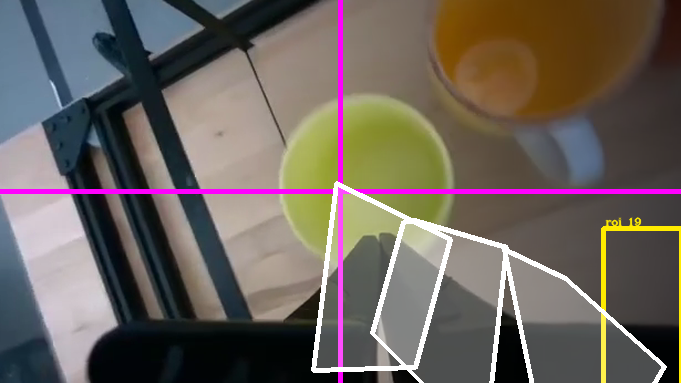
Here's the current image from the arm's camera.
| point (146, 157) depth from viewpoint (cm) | 35.1 |
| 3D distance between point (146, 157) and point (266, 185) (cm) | 13.3 |
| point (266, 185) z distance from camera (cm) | 31.7 |
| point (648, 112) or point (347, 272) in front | point (347, 272) |
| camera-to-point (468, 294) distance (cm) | 7.1 |
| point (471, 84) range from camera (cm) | 23.4 |
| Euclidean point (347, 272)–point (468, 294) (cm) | 2.6 |
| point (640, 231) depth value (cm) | 25.7 |
